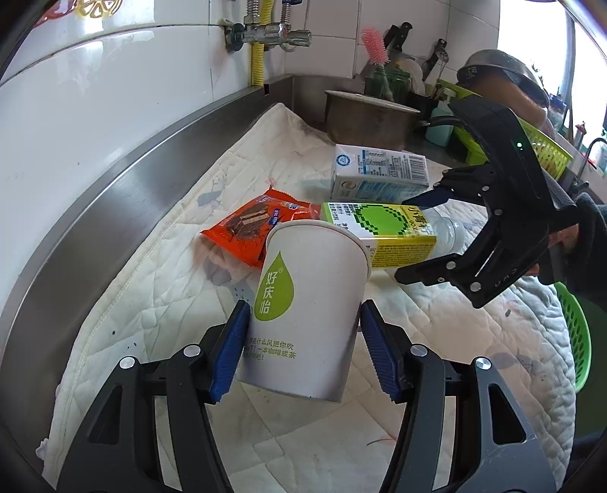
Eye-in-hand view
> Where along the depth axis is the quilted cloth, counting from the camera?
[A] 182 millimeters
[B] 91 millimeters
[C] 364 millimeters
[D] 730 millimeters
A
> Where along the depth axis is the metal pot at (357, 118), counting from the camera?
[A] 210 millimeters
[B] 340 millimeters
B
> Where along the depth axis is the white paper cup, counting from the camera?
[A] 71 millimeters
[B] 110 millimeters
B
